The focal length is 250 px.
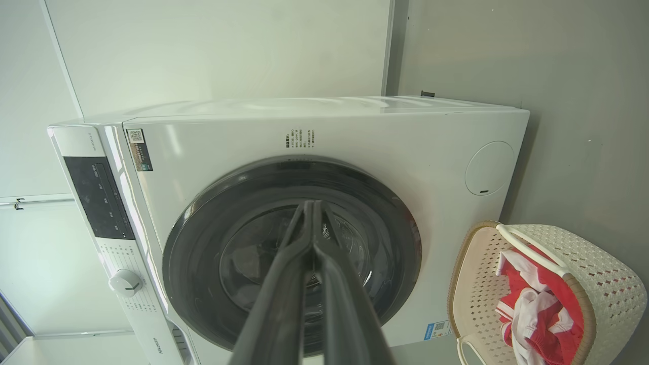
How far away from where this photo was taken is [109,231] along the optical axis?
46.5 cm

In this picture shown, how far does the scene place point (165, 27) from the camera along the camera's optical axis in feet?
2.612

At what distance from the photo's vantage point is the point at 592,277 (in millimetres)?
293

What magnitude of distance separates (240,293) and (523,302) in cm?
53.2

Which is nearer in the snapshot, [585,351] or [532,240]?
[585,351]

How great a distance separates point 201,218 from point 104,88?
0.807 metres

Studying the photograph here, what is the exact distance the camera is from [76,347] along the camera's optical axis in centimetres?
125.3

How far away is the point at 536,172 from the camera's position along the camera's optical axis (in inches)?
18.74

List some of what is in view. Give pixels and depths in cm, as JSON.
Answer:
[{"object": "basket", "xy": [598, 263], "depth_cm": 32.0}]

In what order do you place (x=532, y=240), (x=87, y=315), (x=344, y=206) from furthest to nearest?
(x=87, y=315)
(x=344, y=206)
(x=532, y=240)

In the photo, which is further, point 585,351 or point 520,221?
point 520,221

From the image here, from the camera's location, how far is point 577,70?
39.1 centimetres

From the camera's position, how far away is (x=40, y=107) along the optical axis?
81.9cm

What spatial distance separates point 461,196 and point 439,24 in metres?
0.580

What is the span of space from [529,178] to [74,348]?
80.63 inches

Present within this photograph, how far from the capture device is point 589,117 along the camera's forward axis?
1.243 feet

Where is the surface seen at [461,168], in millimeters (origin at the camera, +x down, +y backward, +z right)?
(-66, -471, 258)

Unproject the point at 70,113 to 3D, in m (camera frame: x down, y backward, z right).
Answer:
(-0.311, -0.846, -0.885)
